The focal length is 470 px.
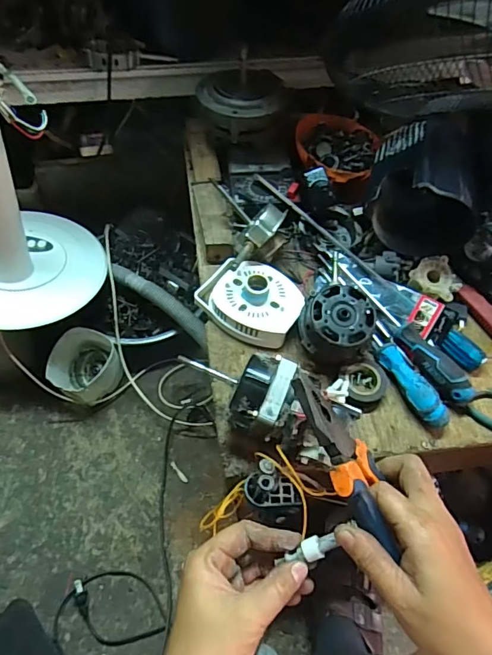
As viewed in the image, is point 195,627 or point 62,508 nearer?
point 195,627

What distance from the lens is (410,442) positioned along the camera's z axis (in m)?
0.533

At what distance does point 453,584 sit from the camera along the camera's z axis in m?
0.286

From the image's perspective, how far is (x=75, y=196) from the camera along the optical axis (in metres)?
0.926

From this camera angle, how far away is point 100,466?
32.59 inches

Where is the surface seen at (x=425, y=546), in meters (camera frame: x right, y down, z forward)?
(0.112, 0.138, 0.296)

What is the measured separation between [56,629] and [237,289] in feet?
1.854

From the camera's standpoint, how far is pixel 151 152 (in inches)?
35.87

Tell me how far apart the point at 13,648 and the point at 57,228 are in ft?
2.132

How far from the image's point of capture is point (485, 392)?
572 millimetres

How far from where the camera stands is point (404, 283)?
63.9 centimetres

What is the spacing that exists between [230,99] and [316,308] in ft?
1.120

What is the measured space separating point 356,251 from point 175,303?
35.2cm

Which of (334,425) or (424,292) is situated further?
(424,292)

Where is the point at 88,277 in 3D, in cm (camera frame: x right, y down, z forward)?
(-27.4, -8.8, 82.3)

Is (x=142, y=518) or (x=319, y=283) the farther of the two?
(x=142, y=518)

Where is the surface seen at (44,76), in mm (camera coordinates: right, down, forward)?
(-316, -395, 740)

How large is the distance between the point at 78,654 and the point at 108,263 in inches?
24.14

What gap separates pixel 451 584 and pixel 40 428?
0.766m

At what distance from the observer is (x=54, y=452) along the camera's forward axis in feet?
2.757

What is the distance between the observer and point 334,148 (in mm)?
716

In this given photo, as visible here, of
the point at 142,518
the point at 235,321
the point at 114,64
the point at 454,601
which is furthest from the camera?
the point at 142,518

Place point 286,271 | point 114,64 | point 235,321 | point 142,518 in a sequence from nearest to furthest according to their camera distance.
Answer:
point 235,321, point 286,271, point 114,64, point 142,518
